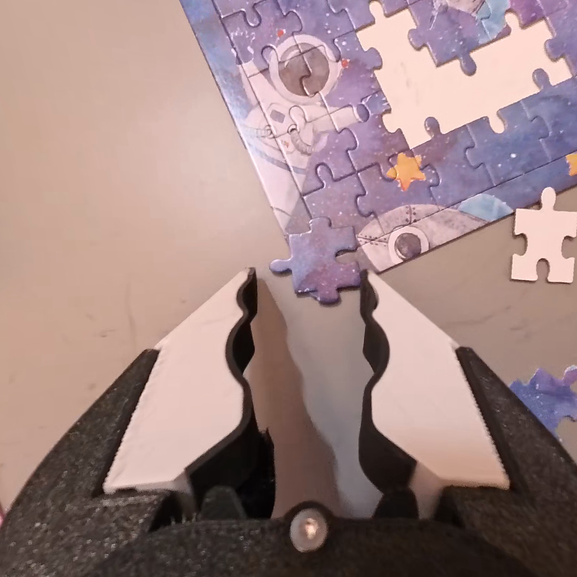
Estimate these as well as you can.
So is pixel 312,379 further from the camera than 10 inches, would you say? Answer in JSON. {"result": false}
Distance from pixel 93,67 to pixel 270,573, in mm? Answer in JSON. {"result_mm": 214}
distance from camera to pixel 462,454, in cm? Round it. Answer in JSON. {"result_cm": 6}
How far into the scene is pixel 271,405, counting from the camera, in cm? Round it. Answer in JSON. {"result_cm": 16}
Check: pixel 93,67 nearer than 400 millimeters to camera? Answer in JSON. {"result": true}
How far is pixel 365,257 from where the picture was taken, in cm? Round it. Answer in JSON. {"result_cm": 16}
